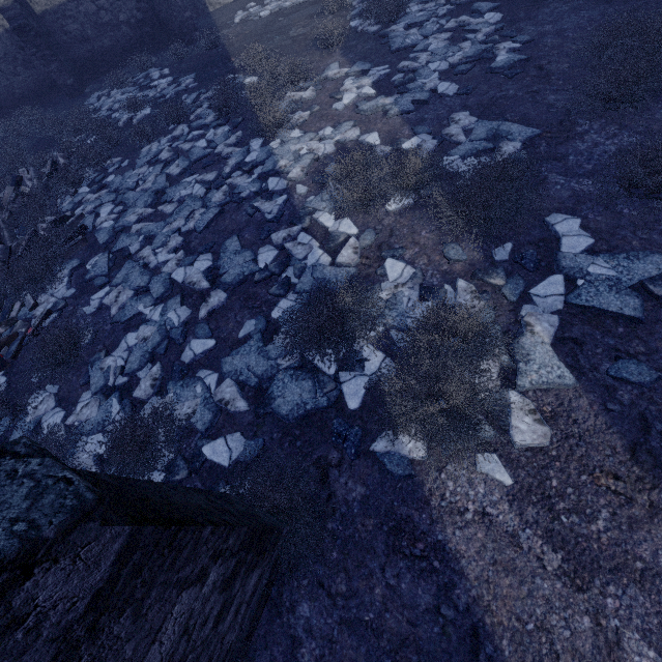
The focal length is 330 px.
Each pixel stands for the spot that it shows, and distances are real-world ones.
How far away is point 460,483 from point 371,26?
10.8 meters

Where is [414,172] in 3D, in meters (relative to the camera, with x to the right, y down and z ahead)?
(1.20, -2.27, 4.75)

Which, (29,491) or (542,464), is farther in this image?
(542,464)

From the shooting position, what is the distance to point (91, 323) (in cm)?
531

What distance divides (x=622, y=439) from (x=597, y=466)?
0.32 metres

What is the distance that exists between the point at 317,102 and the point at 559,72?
455 centimetres

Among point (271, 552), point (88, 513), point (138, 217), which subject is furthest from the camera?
point (138, 217)

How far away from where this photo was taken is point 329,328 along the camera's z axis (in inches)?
145

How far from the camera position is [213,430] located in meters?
3.72

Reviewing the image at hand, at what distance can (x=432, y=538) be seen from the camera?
268 cm

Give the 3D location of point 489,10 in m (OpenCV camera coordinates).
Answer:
(3.52, -7.11, 7.36)

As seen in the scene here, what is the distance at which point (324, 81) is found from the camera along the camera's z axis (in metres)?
7.79

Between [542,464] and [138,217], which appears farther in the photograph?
[138,217]

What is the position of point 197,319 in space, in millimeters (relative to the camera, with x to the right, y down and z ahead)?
(-1906, -162, 4723)

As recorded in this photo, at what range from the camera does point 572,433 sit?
2807 millimetres

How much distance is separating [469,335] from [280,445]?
2204mm

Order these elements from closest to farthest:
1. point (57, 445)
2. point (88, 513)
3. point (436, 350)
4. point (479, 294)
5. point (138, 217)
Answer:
point (88, 513) → point (436, 350) → point (479, 294) → point (57, 445) → point (138, 217)

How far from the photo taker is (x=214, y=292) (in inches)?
189

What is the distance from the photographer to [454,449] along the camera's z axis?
107 inches

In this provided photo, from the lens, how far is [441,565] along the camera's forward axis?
8.47 feet

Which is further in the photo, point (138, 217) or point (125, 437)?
point (138, 217)

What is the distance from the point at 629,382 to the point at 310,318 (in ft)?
9.93

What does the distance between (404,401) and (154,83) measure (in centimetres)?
1367
